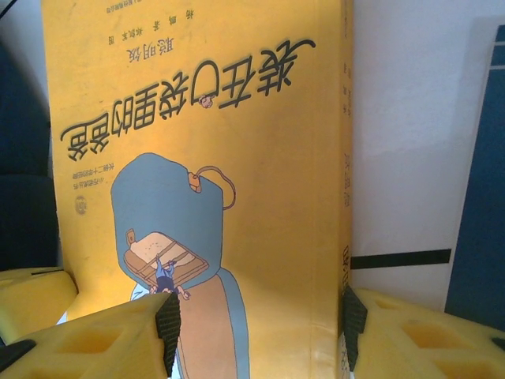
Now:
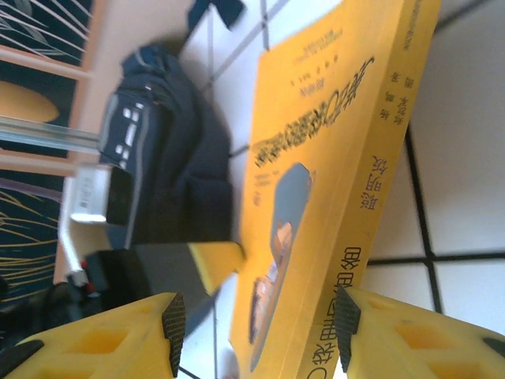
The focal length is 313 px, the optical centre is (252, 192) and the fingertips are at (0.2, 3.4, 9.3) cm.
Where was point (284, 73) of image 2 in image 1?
[92, 24]
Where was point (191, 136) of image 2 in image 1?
out of view
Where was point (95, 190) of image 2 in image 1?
out of view
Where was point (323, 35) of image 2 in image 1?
out of view
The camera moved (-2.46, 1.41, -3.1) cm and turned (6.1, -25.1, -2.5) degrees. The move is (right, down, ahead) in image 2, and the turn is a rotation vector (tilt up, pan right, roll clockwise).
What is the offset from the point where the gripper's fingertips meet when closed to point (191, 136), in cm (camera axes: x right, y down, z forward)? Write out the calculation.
In image 1: out of view, so can't triangulate
Depth by eye: about 29.9 cm
Right of the camera = (x - centre x) * depth / focal length = (191 - 252) * 29.9 / 313 = -5.8 cm
Down from the camera = (y - centre y) * depth / focal length = (136 - 192) * 29.9 / 313 = -5.3 cm
From the fingertips = (right, down, depth) - fingertips = (-5.8, -5.3, 29.9) - (0.2, 3.4, 9.3) = (-6.0, -8.7, 20.6) cm
Would closing now pinch that exact spot? no
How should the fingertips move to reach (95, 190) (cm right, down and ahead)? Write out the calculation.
In image 1: out of view, so can't triangulate
Depth by eye: about 20.8 cm
Right of the camera = (x - centre x) * depth / focal length = (95 - 252) * 20.8 / 313 = -10.4 cm
Down from the camera = (y - centre y) * depth / focal length = (190 - 192) * 20.8 / 313 = -0.1 cm
From the fingertips = (right, down, depth) - fingertips = (-10.4, -0.1, 20.8) - (0.2, 3.4, 9.3) = (-10.6, -3.5, 11.5) cm
Would closing now pinch that exact spot? no
